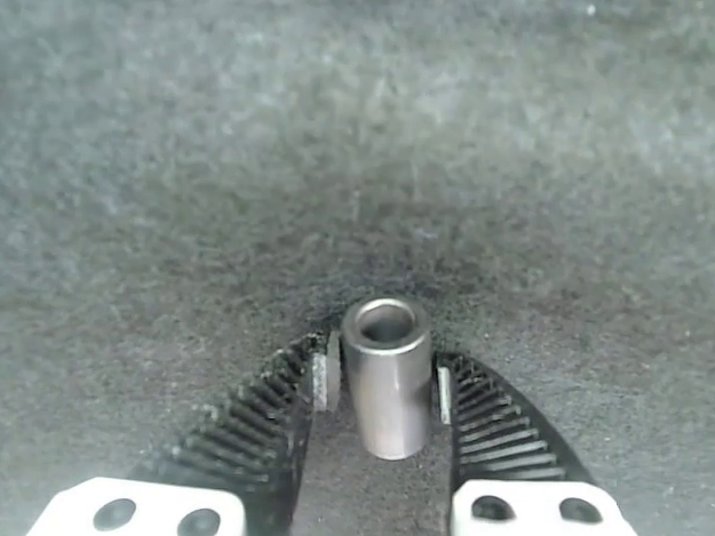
Which of the grey metal sleeve @ (387,370) and the spot at pixel (156,493) is at the greater distance from the camera?
The grey metal sleeve @ (387,370).
How far does the camera sit from the spot at pixel (211,501)?
3.0 in.
Along the viewing direction, how far away is the spot at pixel (509,518)?
3.0 in.
what's the real distance the grey metal sleeve @ (387,370) to the spot at pixel (241,479)
1.6 in.
At what distance from the camera does the spot at pixel (241,479) appear?
3.4 in.
Please report the distance between the lens and the spot at pixel (518,525).
2.9 in.
Please tell me the depth of the spot at pixel (526,490) as seen from the camera.
3.1 in.
What's the camera depth reading for the spot at pixel (241,488)?
3.4 in.
